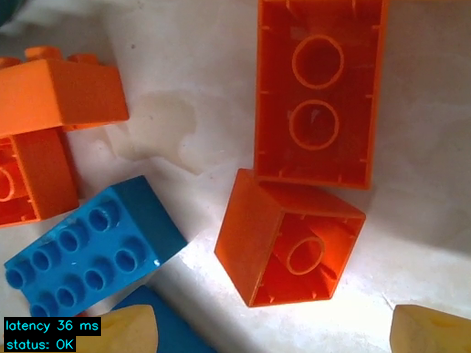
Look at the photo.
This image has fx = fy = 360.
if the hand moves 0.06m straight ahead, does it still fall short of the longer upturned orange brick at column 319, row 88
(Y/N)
N.

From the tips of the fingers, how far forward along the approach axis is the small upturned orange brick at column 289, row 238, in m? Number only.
0.015

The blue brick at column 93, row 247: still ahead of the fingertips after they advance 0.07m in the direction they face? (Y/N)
N.

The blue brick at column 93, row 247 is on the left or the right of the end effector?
left

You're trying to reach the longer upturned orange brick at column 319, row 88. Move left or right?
right

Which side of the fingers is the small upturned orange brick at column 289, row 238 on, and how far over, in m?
0.005 right

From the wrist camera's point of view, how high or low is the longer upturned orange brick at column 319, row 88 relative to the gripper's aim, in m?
0.055 up

